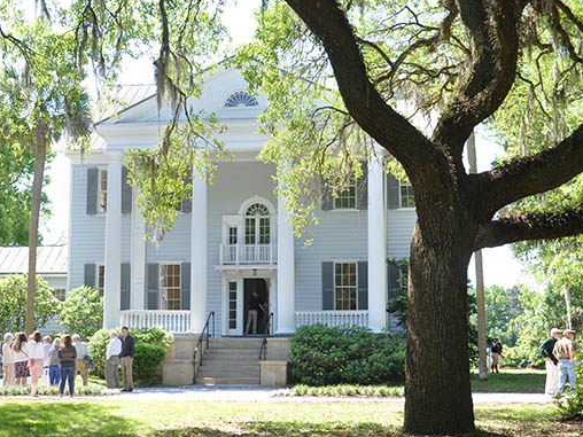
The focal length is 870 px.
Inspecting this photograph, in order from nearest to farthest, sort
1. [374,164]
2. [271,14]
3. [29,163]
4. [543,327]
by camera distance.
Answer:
[271,14], [374,164], [543,327], [29,163]

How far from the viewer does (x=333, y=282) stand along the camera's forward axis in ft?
88.4

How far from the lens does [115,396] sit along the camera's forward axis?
17.9m

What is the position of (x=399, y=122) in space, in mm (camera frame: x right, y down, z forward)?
(1128, -1008, 9242)

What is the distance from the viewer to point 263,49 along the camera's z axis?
14708 mm

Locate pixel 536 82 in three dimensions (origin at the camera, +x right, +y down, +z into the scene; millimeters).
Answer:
(4860, -2721, 17837)

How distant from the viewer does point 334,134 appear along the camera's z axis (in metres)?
15.3

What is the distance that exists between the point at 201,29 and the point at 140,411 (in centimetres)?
601

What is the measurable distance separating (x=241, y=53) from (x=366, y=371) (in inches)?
388

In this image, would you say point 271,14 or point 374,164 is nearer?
point 271,14

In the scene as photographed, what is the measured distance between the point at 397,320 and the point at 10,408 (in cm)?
1524

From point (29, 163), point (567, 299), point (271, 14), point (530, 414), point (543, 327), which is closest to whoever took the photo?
point (530, 414)

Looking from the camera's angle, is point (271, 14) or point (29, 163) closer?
point (271, 14)

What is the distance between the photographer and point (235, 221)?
27.9 meters

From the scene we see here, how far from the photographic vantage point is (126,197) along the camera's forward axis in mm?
28031

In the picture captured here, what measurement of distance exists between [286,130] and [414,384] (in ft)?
24.8

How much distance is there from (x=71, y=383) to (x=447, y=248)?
10.7m

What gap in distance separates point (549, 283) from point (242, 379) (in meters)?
15.5

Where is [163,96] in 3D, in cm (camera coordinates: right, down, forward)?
(-185, -176, 1252)

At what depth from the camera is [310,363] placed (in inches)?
871

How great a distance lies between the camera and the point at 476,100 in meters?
9.58

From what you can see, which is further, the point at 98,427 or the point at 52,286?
the point at 52,286

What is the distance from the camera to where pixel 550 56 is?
16.2 m
